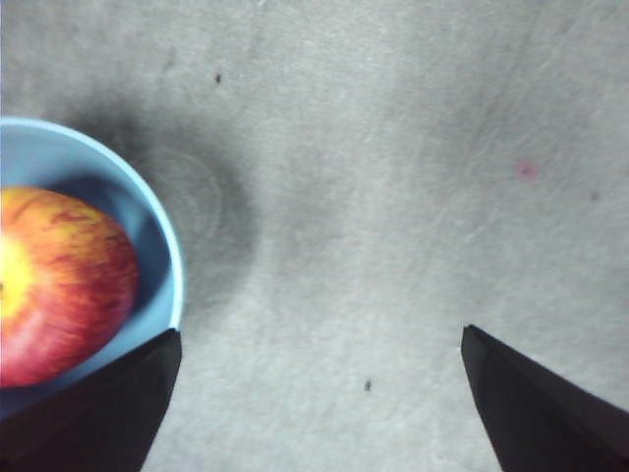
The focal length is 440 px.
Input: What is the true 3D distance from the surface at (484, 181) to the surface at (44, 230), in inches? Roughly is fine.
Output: approx. 7 in
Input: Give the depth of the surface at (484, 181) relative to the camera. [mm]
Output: approx. 223 mm
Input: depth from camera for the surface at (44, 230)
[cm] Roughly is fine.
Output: approx. 15 cm
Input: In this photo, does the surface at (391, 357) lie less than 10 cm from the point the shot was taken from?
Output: no
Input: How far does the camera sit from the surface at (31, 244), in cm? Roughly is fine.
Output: approx. 14 cm
